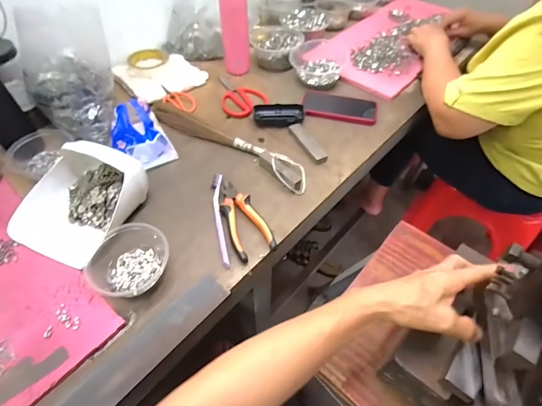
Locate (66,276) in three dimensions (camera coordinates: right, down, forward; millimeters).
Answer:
(-288, 103, 452)

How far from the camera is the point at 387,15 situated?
97.9 centimetres

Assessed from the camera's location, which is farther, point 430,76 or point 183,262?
point 430,76

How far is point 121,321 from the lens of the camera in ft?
1.386

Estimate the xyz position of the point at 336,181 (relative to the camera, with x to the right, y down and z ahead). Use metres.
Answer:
(0.120, -0.040, 0.590)

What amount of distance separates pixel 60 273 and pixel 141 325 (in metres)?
0.143

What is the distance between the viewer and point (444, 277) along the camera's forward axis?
339mm

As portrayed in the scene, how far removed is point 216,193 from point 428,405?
1.365 ft

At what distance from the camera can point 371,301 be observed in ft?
1.071

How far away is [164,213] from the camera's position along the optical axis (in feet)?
1.737

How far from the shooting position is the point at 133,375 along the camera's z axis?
38.6 cm

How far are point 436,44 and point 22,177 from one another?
0.923 meters

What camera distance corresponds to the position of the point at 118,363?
1.295 ft

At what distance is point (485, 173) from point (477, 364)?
606mm

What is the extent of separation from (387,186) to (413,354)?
862 mm

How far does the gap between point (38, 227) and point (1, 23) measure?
35.4 centimetres

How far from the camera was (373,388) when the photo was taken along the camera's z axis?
1.365 ft

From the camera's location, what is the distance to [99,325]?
41.4cm

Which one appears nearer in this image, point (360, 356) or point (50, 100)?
point (360, 356)

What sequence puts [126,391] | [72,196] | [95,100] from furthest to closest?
[95,100] > [72,196] > [126,391]

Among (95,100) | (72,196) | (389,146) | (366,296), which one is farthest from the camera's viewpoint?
(389,146)

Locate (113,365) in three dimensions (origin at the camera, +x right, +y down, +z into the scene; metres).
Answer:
(-0.193, 0.199, 0.393)

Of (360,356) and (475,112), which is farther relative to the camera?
(475,112)
